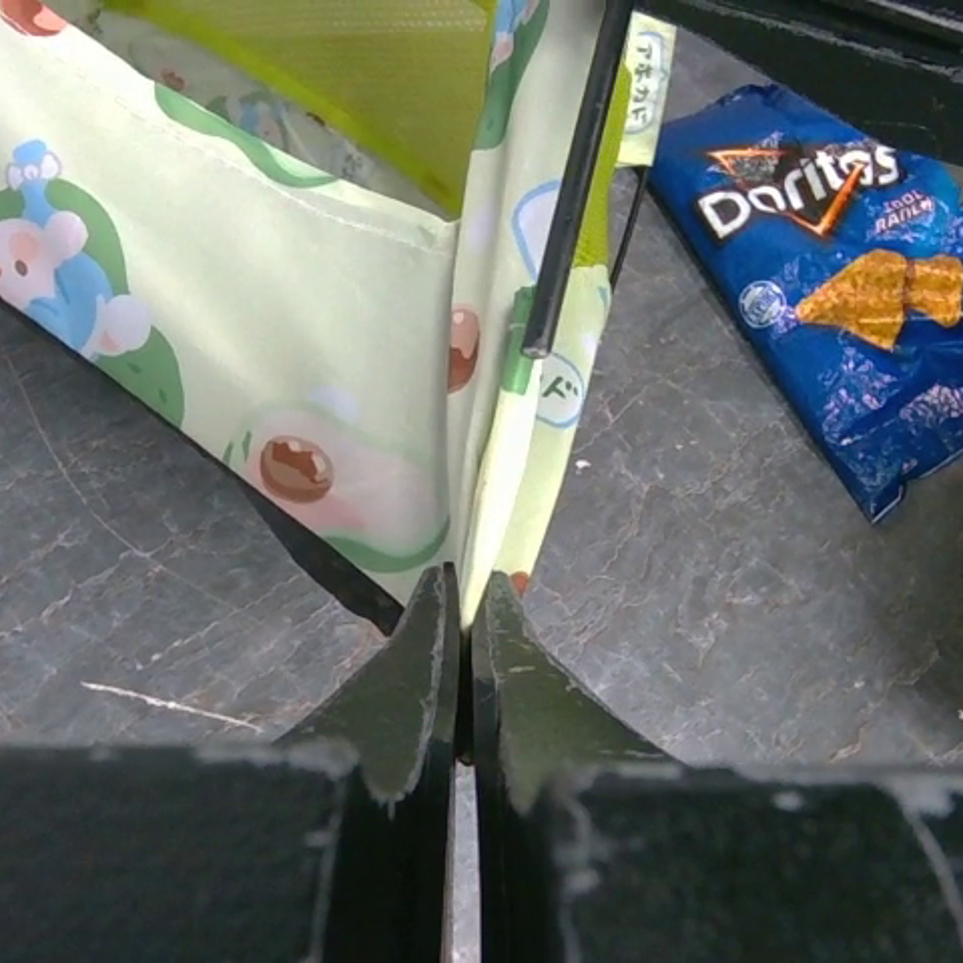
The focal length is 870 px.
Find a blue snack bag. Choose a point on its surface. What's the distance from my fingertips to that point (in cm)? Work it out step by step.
Where the fingertips would meet: pixel (471, 592), depth ≈ 14.9 cm
Blue snack bag: pixel (907, 336), depth ≈ 50.9 cm
Ahead = object depth - fingertip depth = 50.9 - 14.9 = 36.0 cm
Right of the fingertips ≈ 25.3 cm
Down from the fingertips ≈ -10.6 cm
Straight-line distance = √(ahead² + right² + down²) = √(36.0² + 25.3² + (-10.6)²) = 45.3 cm
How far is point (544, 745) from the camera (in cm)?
7.7
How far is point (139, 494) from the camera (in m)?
0.371
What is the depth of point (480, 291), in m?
0.136
